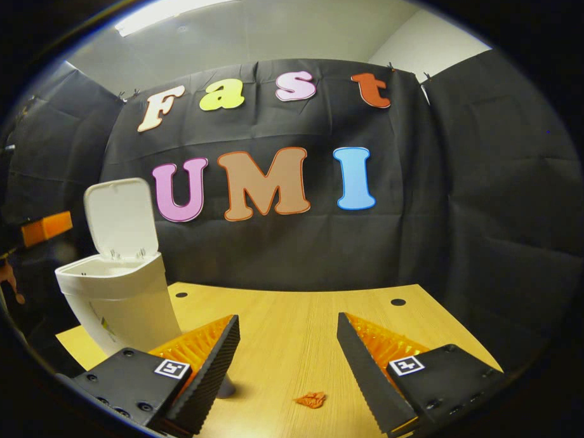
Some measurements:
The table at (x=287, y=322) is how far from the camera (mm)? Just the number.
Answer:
521
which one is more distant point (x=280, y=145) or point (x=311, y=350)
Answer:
point (x=280, y=145)
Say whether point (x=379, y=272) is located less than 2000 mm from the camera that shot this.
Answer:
yep
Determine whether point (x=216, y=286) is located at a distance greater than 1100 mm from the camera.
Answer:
nope
